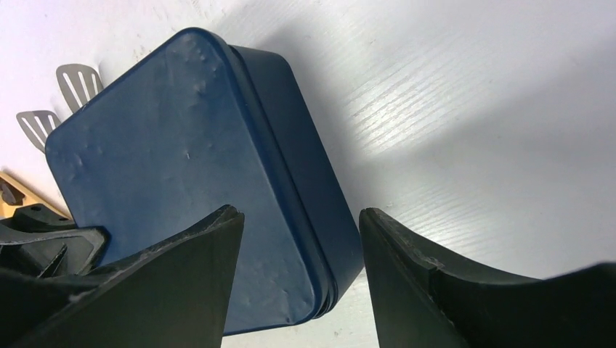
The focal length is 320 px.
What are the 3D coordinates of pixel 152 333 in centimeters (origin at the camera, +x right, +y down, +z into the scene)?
(-3.2, 3.3, 6.5)

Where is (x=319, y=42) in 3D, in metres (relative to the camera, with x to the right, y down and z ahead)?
(0.009, -0.091, 0.218)

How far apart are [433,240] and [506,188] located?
0.179 feet

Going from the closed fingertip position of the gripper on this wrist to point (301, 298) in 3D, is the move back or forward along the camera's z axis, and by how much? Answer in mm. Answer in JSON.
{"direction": "forward", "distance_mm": 30}

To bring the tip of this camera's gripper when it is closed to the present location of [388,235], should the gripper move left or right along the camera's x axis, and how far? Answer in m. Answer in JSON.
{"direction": "right", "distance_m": 0.030}

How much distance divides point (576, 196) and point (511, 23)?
97mm

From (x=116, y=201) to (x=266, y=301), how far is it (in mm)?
134

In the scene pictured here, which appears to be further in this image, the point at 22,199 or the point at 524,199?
the point at 22,199

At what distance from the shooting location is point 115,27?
323 millimetres

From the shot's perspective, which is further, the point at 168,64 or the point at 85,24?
the point at 85,24

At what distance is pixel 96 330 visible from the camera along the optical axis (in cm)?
5.2

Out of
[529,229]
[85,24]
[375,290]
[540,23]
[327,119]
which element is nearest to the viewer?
[375,290]

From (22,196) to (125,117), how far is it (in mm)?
488

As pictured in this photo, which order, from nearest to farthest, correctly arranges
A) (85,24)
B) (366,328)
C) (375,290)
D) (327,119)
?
1. (375,290)
2. (327,119)
3. (366,328)
4. (85,24)

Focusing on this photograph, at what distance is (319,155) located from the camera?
0.22 m

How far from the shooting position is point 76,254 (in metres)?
0.24

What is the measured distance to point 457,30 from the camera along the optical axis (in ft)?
0.58

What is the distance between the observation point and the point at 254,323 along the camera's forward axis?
0.20 m

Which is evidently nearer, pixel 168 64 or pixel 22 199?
pixel 168 64

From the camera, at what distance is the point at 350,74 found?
212 millimetres

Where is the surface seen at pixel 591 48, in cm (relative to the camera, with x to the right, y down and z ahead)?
(13.8, -6.0, 15.0)

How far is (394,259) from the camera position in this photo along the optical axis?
0.10 m

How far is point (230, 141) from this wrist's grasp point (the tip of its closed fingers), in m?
0.06

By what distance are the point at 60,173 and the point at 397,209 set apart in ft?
0.85

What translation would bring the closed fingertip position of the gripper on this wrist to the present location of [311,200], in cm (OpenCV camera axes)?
(0.6, -0.2, 4.4)

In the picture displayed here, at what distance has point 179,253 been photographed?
0.285 feet

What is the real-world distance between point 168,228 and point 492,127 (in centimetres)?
21.2
